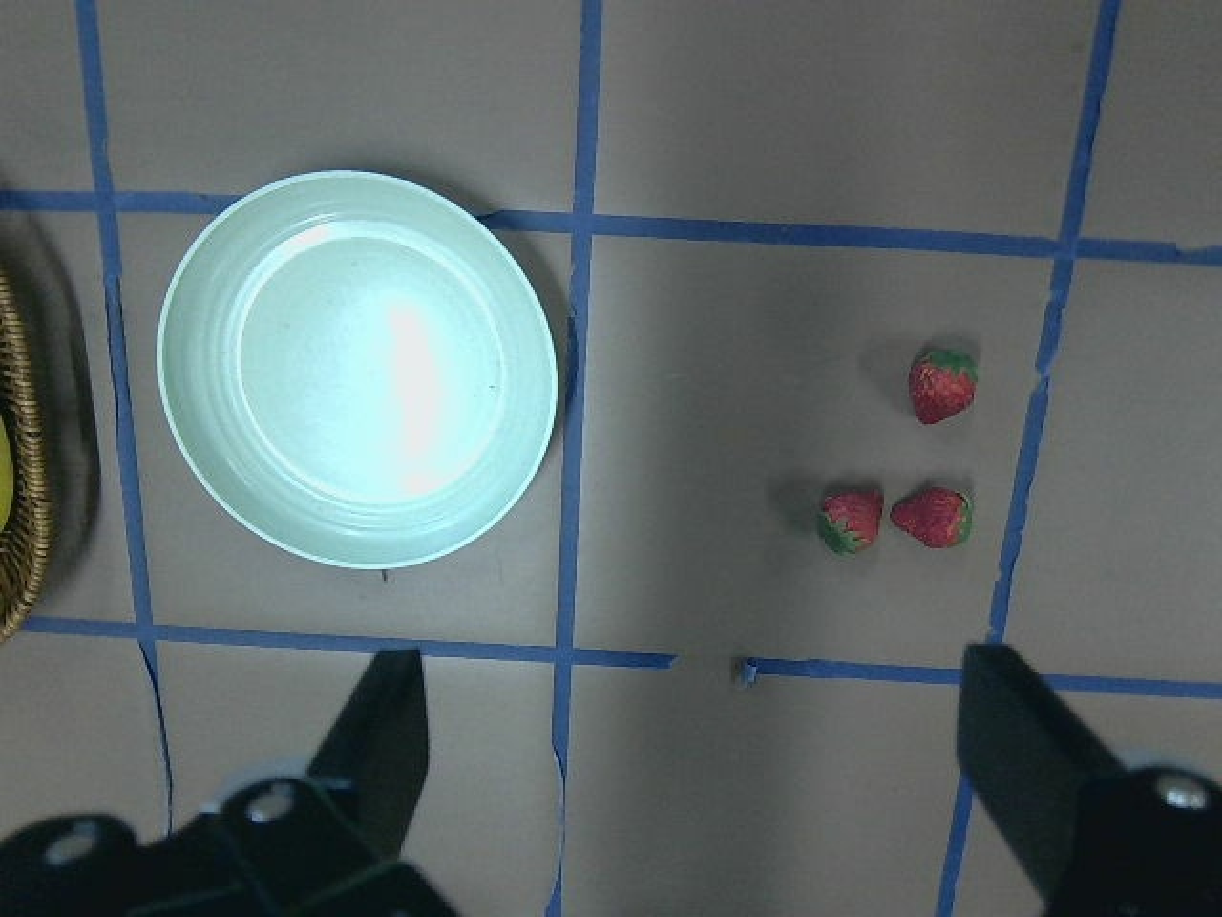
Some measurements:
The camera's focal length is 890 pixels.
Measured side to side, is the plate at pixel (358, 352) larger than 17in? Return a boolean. False
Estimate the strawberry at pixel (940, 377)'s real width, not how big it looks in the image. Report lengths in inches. 1in.
